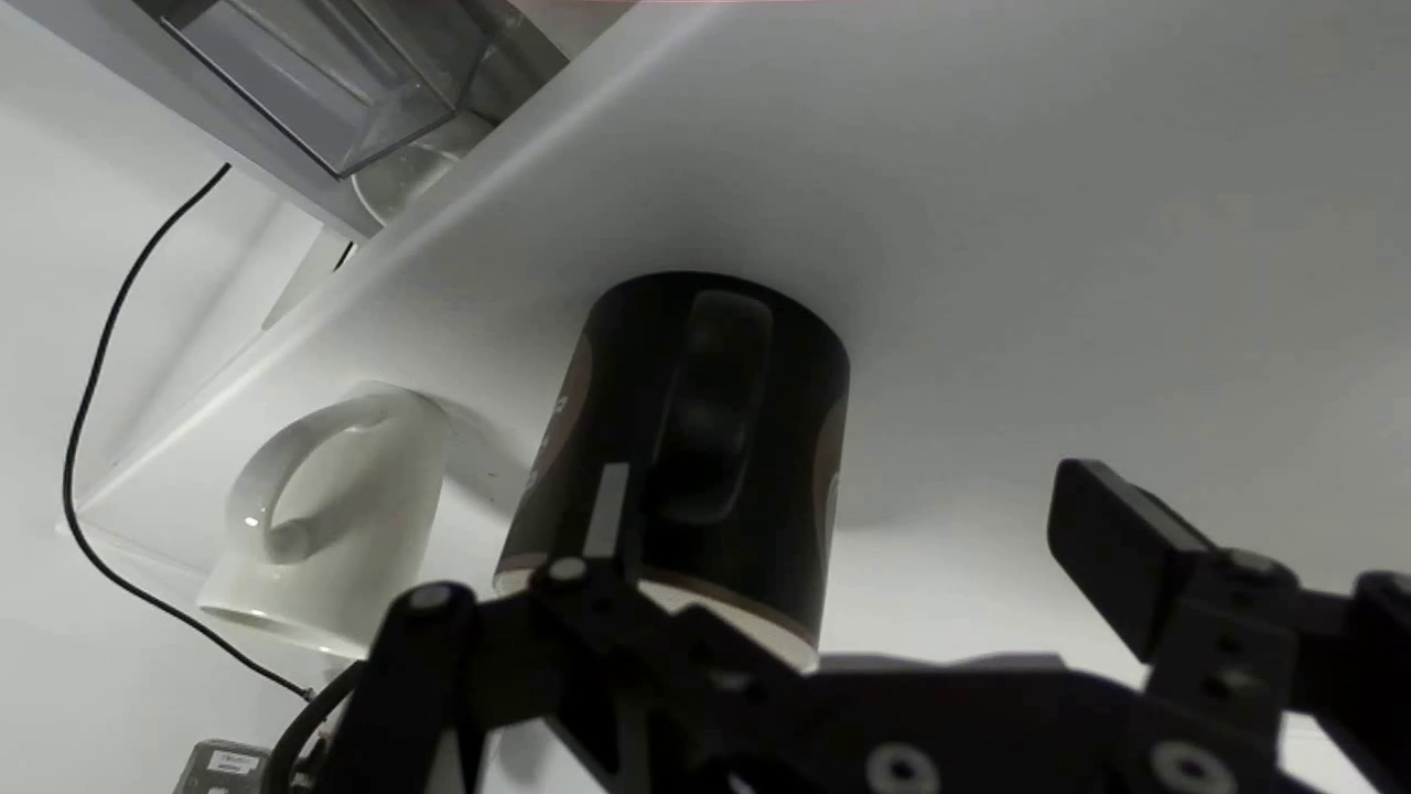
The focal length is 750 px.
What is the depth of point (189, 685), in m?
0.879
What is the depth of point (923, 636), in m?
0.458
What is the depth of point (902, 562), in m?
0.365
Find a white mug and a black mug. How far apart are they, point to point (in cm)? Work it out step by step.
White mug: at (331, 508), depth ≈ 27.2 cm
Black mug: at (684, 478), depth ≈ 16.9 cm
Gap across the image ≈ 13.1 cm
Depth gap = 27.2 - 16.9 = 10.3 cm
Distance = √(gap across the image² + depth gap²) = √(13.1² + 10.3²) = 16.7 cm
